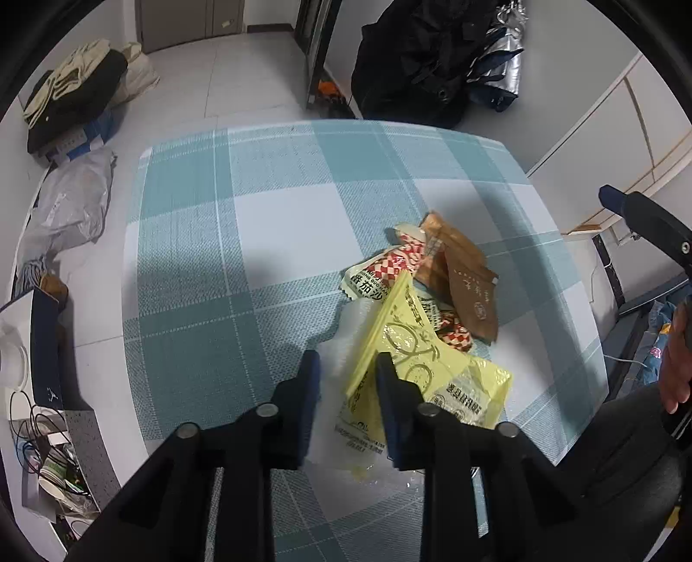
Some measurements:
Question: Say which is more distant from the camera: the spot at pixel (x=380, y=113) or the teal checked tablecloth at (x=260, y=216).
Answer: the spot at pixel (x=380, y=113)

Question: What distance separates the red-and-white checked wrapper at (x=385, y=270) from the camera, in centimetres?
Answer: ~15.3 cm

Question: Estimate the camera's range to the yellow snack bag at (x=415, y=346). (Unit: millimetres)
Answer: ~127 mm

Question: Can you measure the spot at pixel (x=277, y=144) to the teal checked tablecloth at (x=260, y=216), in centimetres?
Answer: ~7.3 cm

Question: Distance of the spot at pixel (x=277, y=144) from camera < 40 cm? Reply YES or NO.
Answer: YES

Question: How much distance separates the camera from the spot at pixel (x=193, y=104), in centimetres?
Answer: ~73.2 cm

